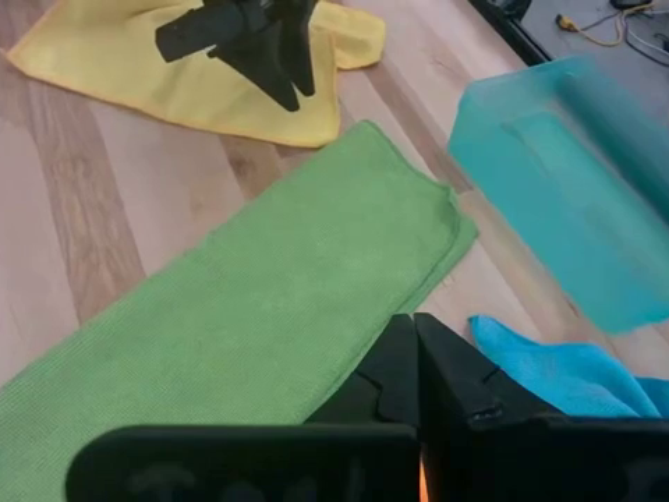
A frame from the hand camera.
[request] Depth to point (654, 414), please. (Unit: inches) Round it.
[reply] 12 in.
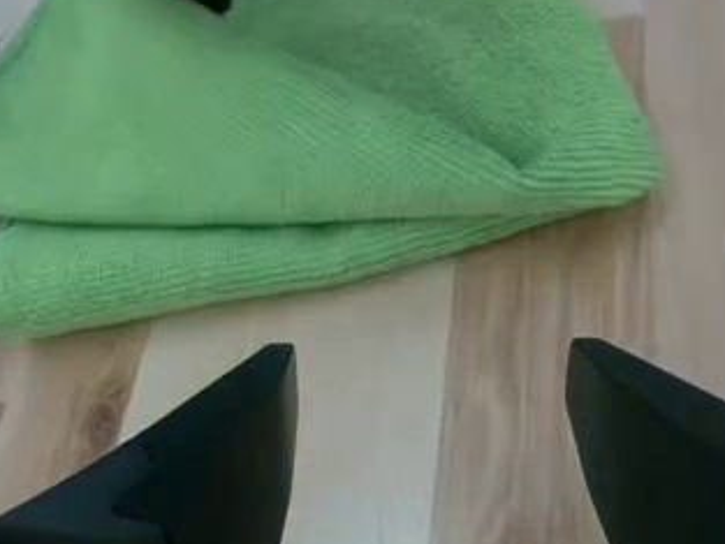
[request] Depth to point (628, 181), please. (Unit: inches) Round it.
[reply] 7 in.
